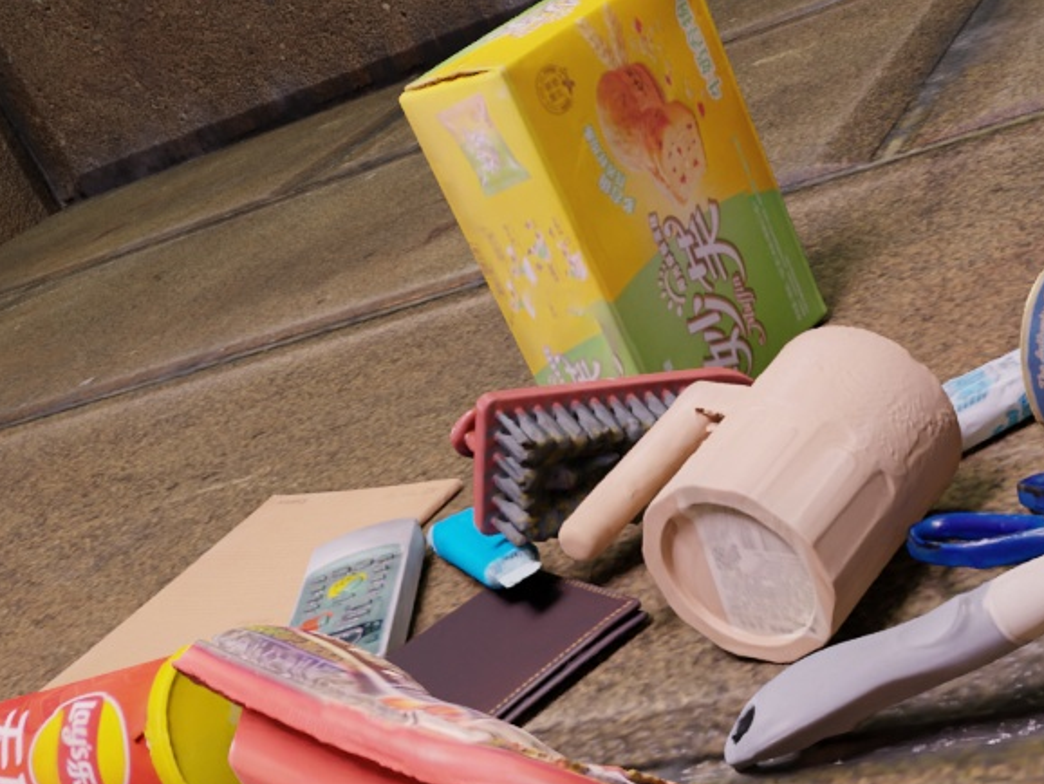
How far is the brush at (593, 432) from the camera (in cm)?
71.8
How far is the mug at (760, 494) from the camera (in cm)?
62.0
